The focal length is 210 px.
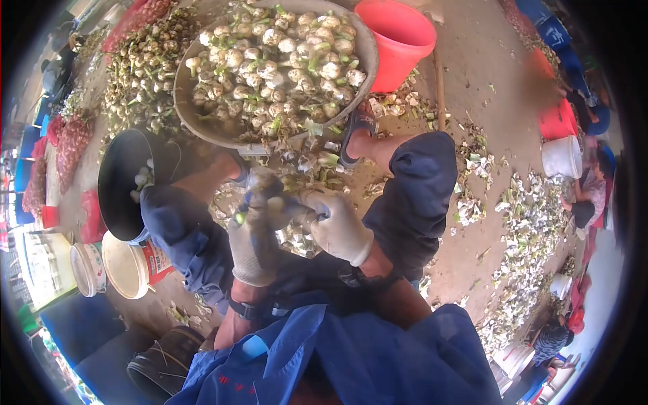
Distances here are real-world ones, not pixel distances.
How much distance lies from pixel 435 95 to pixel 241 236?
1.023 metres

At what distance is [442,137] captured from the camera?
0.342 m

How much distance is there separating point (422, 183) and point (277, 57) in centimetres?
53.2

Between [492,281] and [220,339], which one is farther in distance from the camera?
[492,281]

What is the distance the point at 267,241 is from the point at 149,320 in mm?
1175

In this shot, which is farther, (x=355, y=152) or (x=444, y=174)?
(x=355, y=152)

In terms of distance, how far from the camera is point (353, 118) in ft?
2.487

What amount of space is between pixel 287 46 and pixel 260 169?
1.420ft

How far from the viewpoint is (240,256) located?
0.890ft

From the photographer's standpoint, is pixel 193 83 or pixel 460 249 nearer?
pixel 193 83

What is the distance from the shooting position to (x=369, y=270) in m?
0.297

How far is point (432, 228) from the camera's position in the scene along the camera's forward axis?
1.134 ft

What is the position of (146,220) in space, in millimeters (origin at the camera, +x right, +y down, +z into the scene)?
(-354, 39, 334)

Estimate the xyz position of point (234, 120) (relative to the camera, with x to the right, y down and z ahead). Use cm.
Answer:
(-21.4, -22.3, 50.9)

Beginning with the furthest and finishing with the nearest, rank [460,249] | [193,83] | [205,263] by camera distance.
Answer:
[460,249], [193,83], [205,263]

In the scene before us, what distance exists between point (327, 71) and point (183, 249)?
53.4 cm

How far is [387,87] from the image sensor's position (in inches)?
30.06

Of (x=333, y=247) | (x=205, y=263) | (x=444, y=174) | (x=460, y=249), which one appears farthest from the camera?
(x=460, y=249)

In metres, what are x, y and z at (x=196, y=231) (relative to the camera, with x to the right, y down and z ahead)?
(-0.238, 0.060, 0.373)

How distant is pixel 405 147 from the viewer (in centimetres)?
40.0

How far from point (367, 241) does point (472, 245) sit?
94.0cm

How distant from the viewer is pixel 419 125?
79.5 cm

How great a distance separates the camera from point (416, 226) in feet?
1.144
